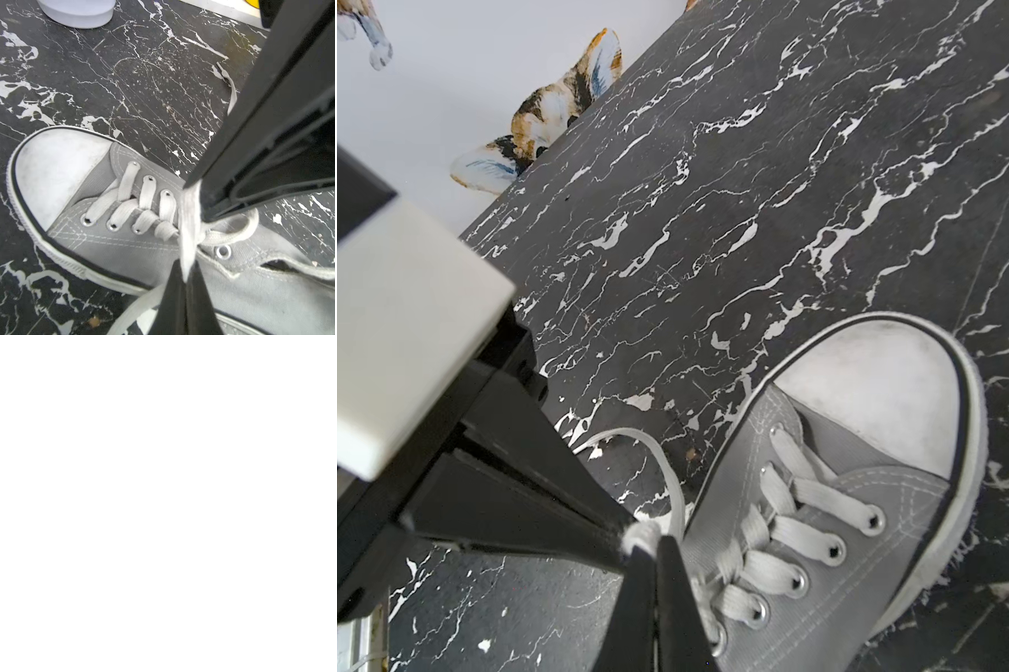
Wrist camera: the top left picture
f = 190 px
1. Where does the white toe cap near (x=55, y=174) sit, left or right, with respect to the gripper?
left
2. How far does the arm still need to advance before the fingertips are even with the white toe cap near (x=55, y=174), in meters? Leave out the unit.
0.04
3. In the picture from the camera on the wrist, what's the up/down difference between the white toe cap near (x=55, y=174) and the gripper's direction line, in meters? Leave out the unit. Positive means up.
0.03
